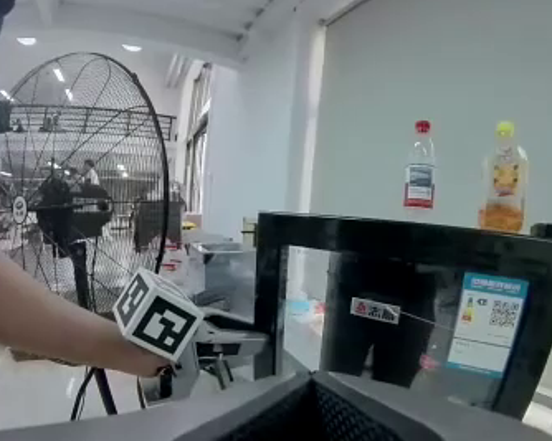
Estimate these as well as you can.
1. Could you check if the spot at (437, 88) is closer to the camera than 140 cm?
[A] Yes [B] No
[A]
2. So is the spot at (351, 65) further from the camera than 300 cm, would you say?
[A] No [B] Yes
[A]
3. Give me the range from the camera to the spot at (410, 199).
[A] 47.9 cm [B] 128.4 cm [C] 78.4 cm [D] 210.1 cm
[A]
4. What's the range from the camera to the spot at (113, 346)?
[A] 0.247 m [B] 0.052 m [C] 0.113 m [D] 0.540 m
[A]
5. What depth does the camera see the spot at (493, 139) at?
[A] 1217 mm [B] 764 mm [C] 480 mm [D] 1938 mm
[B]
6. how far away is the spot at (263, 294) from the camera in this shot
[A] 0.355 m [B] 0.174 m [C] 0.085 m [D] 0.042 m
[A]
